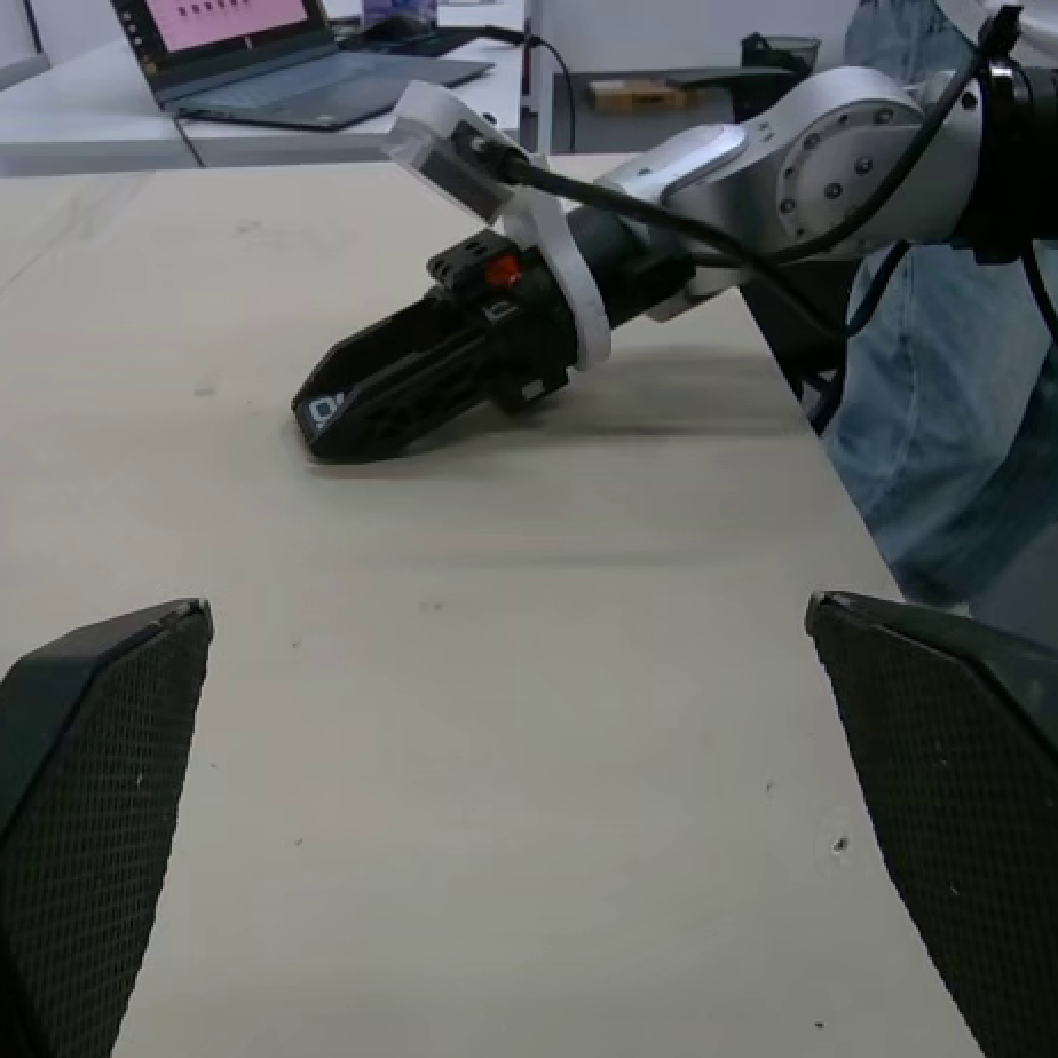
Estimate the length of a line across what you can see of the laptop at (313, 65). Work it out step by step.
Actual span ≈ 37.7 cm
Opposite edges: (140, 65), (491, 65)
Apparent span = 491 - 140 = 351 px
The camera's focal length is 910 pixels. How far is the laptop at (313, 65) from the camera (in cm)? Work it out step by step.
Depth = focal length * actual span / apparent span = 910 * 37.7 / 351 = 97.7 cm
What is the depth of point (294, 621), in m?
0.276
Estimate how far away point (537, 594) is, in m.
0.281
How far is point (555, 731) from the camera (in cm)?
23.5
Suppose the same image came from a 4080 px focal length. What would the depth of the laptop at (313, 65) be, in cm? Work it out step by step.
Depth = focal length * actual span / apparent span = 4080 * 37.7 / 351 = 438.2 cm
